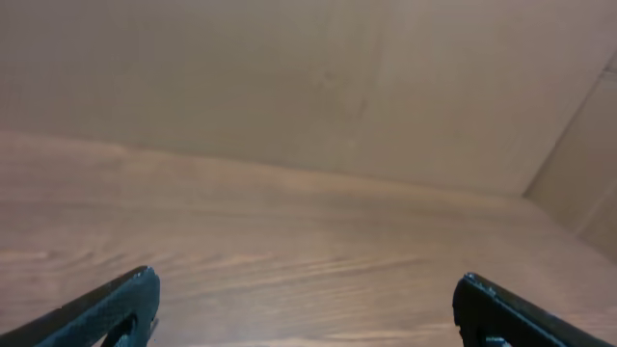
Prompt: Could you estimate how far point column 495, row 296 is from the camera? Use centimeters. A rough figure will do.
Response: 8 cm

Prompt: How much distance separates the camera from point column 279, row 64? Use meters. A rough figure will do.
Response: 0.56 m

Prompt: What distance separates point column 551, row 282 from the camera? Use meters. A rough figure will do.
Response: 0.61 m

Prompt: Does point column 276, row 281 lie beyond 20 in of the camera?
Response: No

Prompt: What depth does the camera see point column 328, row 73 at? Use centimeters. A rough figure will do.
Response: 59 cm

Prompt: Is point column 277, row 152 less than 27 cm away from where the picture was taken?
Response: No

